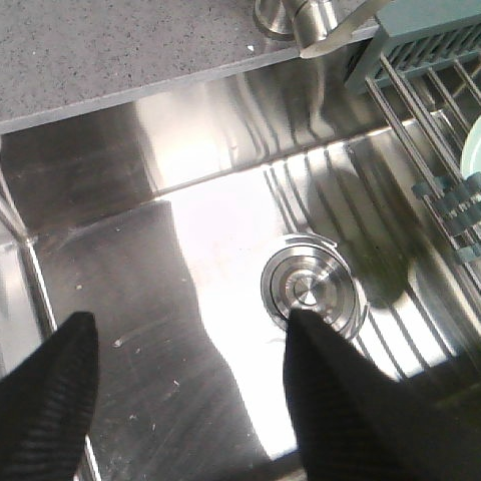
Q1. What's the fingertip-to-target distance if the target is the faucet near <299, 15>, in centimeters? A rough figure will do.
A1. 28 cm

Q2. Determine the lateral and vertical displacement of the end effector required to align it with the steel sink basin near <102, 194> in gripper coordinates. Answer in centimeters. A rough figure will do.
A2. left: 7 cm and down: 7 cm

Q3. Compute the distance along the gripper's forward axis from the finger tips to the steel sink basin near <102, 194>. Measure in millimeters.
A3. 305 mm

